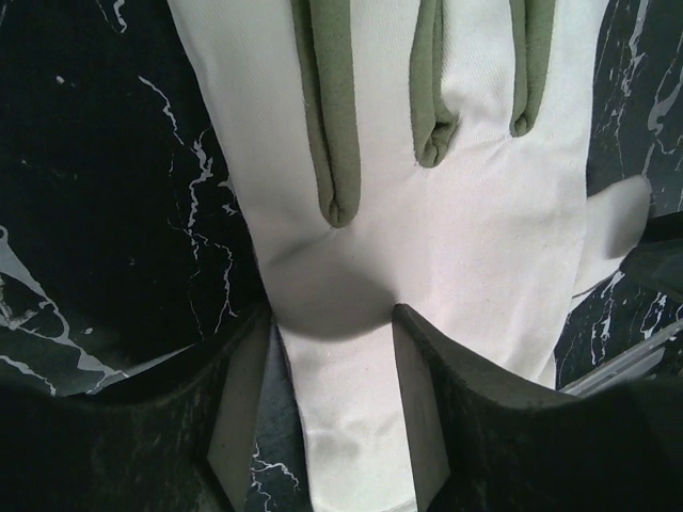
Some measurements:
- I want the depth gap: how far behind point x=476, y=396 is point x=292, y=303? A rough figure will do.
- by 74 millimetres
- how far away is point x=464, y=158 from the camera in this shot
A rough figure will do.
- 141 millimetres, roughly.
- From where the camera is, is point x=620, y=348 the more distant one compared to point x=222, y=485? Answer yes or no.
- Yes
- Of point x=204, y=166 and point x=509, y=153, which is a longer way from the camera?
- Point x=509, y=153 is further.
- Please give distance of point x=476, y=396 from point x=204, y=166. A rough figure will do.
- They're about 96 millimetres apart.
